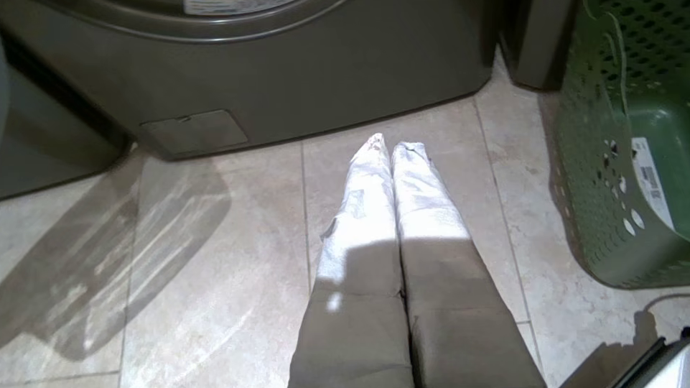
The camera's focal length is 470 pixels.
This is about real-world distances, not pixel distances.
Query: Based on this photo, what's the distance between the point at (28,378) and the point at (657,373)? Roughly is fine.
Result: distance from the point at (28,378) to the point at (657,373) is roughly 36 inches
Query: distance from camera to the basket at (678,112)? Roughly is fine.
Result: The distance between the lens and the basket at (678,112) is 30 inches.
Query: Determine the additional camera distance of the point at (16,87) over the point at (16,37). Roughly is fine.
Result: From the camera, the point at (16,87) is more distant than the point at (16,37) by 5 inches.
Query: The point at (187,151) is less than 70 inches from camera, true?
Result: Yes.
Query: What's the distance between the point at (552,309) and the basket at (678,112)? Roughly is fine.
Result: The straight-line distance between the point at (552,309) and the basket at (678,112) is 16 inches.
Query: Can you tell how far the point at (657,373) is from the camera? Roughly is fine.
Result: The estimated depth of the point at (657,373) from the camera is 17 inches.
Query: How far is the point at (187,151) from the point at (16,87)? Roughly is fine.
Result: A straight line from the point at (187,151) to the point at (16,87) would be 11 inches long.
